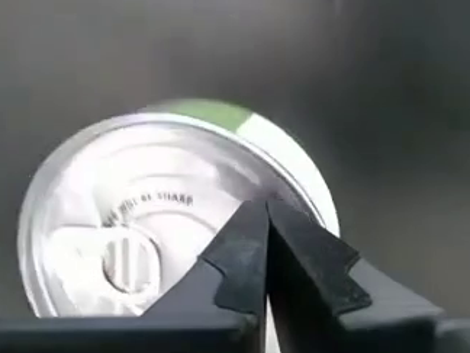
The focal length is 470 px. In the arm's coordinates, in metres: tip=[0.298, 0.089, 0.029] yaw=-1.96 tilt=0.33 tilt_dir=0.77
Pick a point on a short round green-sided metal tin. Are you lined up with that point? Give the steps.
Short round green-sided metal tin: pixel (173, 224)
Spot straight below the gripper: (295, 174)
Offset right in the picture ≈ -0.025 m
Offset up in the picture ≈ -0.006 m
Picture right, in the arm's axes = (cos(yaw), sin(yaw)) = (cos(-1.96), sin(-1.96)) = (-0.379, -0.925)
Picture up, in the arm's axes = (-sin(yaw), cos(yaw)) = (0.925, -0.379)
Move = offset right · picture right + offset up · picture up = -0.025 · (-0.379, -0.925) + (-0.006) · (0.925, -0.379) = (0.004, 0.025) m
Target = tip + move = (0.298, 0.089) + (0.004, 0.025) = (0.302, 0.114) m
Distance to move = √(0.004² + 0.025²) = 0.025 m
Lined up (within 0.02 m)? 0.025 ≥ 0.02, so no
